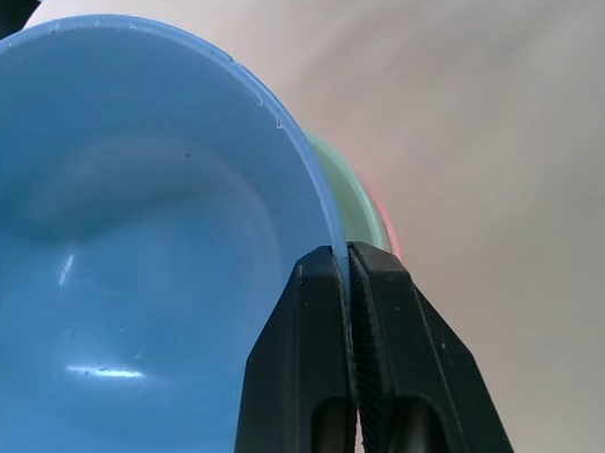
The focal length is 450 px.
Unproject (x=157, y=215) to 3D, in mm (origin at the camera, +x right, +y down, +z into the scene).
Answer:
(-47, -3, 145)

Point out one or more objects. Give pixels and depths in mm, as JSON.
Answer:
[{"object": "blue bowl", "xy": [110, 287], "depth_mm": 150}]

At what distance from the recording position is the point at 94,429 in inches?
5.53

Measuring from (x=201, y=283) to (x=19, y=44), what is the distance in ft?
0.263

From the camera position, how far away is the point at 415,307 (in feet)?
0.228

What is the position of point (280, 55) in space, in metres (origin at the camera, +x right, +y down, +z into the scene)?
(-0.014, -0.106, 0.275)

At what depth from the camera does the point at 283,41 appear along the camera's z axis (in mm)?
277

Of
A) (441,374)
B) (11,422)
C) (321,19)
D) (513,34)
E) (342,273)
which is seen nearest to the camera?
(441,374)

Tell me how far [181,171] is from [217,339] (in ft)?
0.174

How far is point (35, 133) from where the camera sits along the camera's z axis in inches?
4.92

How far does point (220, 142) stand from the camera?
123 mm

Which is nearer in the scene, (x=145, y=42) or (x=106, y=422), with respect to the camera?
(x=145, y=42)

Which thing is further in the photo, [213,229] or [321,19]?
[321,19]

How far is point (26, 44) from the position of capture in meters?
0.099

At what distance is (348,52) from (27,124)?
0.178 meters

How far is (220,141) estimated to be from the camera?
122mm

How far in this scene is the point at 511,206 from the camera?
0.619 ft

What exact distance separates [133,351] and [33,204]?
58 millimetres
